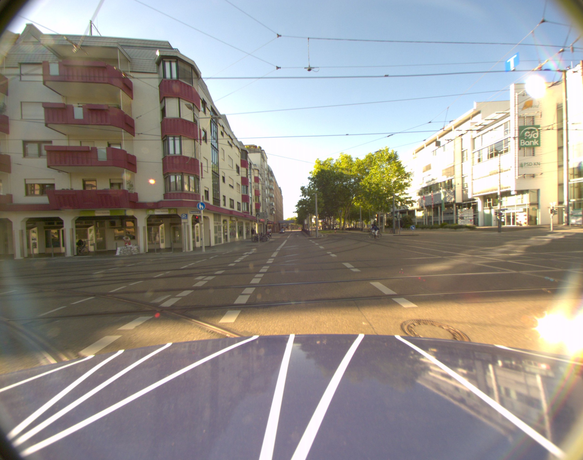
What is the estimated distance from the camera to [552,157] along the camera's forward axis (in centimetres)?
3559

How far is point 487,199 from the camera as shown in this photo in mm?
44539

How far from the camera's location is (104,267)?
10.6 meters

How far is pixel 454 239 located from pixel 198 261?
2063cm

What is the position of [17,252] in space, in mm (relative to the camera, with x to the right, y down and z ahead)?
(-19819, 1470, 14749)

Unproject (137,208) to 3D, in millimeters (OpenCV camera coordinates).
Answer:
(-11409, -1765, 15059)

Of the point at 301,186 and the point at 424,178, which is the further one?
the point at 424,178

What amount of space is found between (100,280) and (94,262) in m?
7.70

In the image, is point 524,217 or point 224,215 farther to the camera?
point 524,217

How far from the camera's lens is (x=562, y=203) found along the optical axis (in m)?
32.9

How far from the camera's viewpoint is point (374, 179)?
3441 centimetres

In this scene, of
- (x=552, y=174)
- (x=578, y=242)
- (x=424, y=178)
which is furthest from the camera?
(x=424, y=178)

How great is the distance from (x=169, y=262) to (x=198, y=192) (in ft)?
23.4

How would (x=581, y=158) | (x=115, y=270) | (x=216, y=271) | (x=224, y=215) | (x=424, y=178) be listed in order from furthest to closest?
(x=424, y=178) → (x=581, y=158) → (x=224, y=215) → (x=115, y=270) → (x=216, y=271)

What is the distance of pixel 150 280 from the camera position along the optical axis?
23.9 ft

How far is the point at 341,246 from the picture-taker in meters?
15.7

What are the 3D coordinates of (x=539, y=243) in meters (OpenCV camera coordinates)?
(16.28, 0.72, 13.51)

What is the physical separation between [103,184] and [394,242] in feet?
77.0

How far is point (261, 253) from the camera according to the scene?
14.0 meters

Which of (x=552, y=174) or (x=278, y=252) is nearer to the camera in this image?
(x=278, y=252)

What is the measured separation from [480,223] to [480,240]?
1553 inches

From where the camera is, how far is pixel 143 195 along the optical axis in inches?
612

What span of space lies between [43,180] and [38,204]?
1734 millimetres
